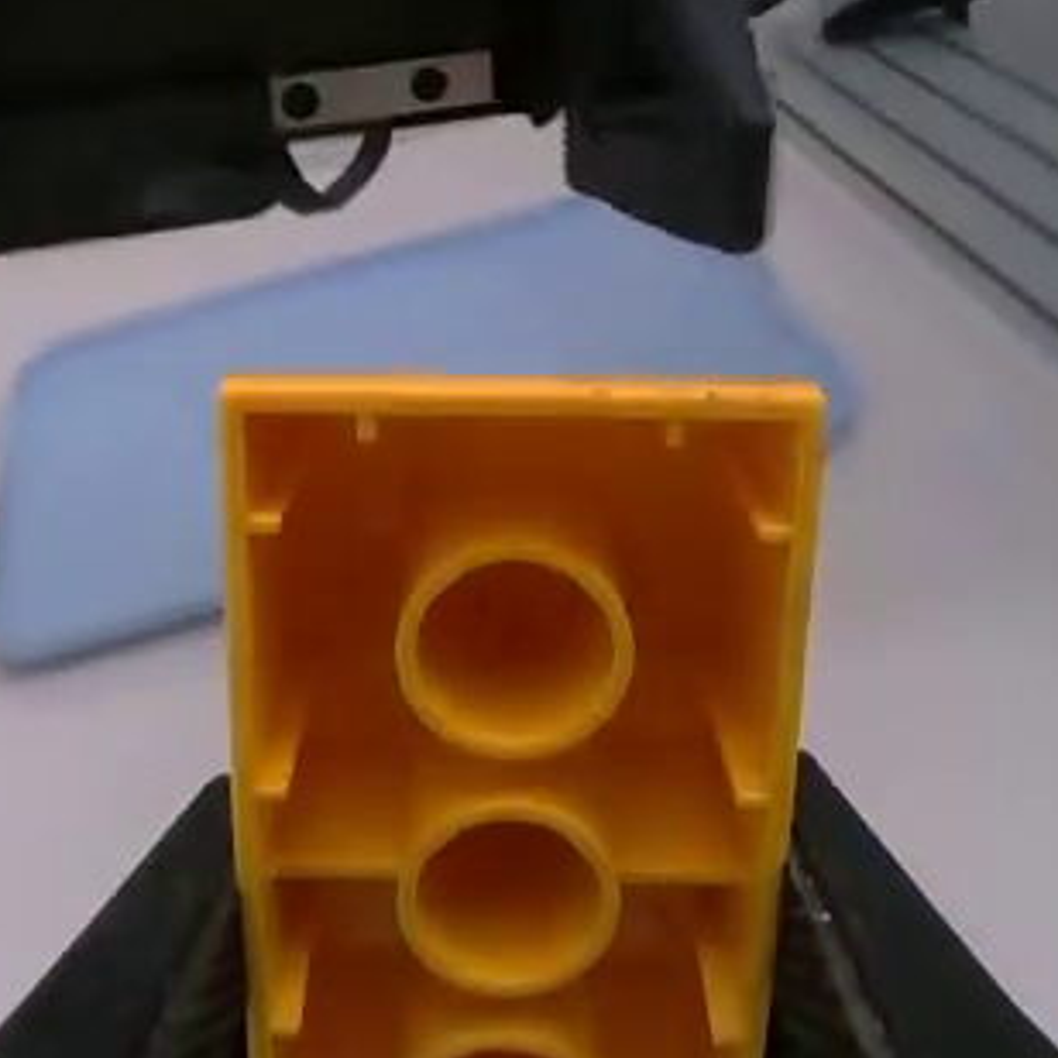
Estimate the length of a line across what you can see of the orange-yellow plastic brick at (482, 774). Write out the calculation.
True span ≈ 3.0 cm
Edge pixels: (235, 774), (791, 774)
Span in pixels = 791 − 235 = 556 px
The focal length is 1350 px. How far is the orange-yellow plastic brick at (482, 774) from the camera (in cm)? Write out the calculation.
Depth = focal length × true span ÷ span in pixels = 1350 × 3.0 ÷ 556 = 7.3 cm
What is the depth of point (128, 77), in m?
0.188
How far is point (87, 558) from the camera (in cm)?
58.2
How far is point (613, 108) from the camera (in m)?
0.165
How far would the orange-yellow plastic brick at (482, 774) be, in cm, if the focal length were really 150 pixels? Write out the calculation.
Depth = focal length × true span ÷ span in pixels = 150 × 3.0 ÷ 556 = 0.8 cm
